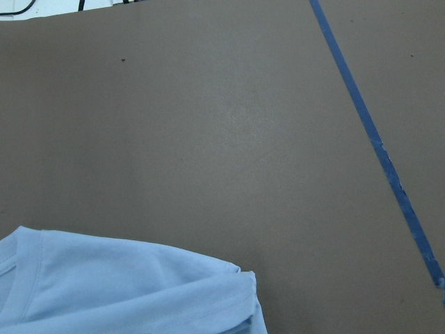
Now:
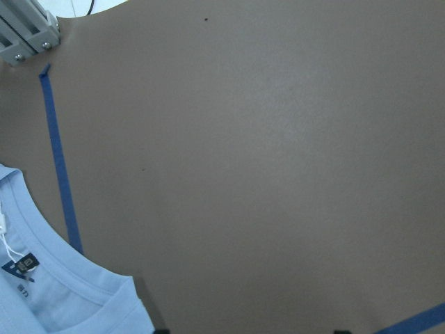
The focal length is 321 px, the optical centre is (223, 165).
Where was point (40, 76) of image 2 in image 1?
out of view
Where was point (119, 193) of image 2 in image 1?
out of view
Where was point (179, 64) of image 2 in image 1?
[81, 101]
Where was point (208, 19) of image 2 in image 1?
[126, 60]
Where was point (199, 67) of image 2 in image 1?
[100, 111]
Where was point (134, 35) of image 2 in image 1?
[45, 57]
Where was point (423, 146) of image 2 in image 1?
[287, 250]
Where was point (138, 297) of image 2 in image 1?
out of view
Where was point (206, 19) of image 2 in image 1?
[123, 60]
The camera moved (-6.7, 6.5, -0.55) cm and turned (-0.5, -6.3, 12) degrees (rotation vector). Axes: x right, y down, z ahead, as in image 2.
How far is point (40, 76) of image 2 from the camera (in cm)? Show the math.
Match in image 1: out of view, so can't triangulate
Estimated depth ≈ 35.0 cm
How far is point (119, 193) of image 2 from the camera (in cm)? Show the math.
Match in image 1: out of view, so can't triangulate
Estimated depth ≈ 28.3 cm
